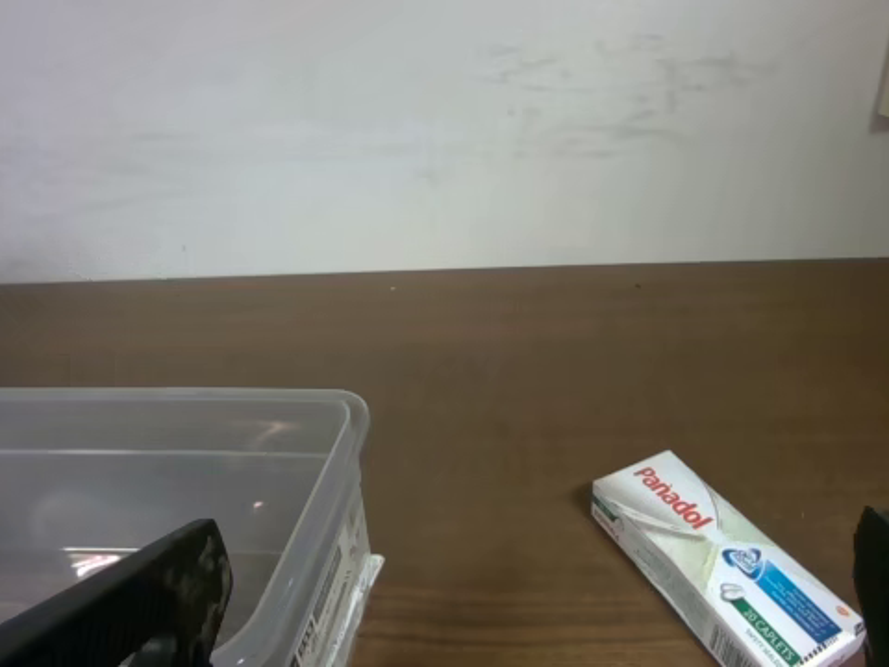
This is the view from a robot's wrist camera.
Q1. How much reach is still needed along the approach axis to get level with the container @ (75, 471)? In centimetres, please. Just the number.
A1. 16.4

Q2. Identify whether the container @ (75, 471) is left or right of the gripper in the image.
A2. left

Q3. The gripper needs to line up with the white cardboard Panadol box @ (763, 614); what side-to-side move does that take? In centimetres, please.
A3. right: 9.8

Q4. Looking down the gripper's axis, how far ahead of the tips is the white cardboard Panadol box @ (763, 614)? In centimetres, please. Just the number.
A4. 9.8

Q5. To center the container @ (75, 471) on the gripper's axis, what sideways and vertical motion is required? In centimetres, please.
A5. left: 21.8, down: 11.3

